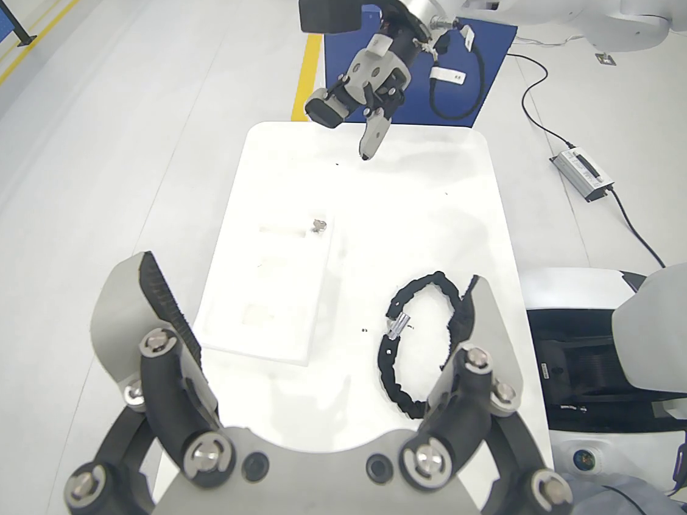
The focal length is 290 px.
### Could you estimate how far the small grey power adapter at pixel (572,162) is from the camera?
About 136.8 centimeters.

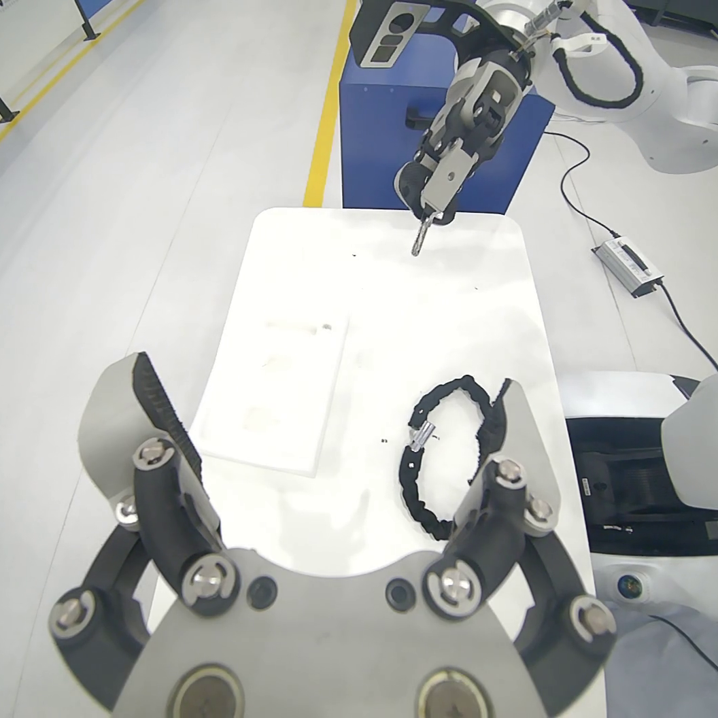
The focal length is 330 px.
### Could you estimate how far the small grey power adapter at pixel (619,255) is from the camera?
About 135.9 centimeters.

